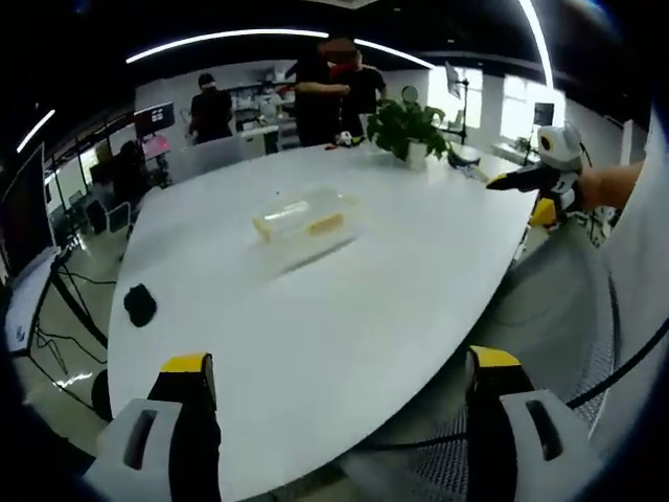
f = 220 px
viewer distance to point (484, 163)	1.12 m
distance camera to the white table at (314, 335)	0.26 m
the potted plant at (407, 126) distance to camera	0.73 m
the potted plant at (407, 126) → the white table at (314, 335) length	0.81 m
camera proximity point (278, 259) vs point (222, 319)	Point (222, 319)
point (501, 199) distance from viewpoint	0.64 m
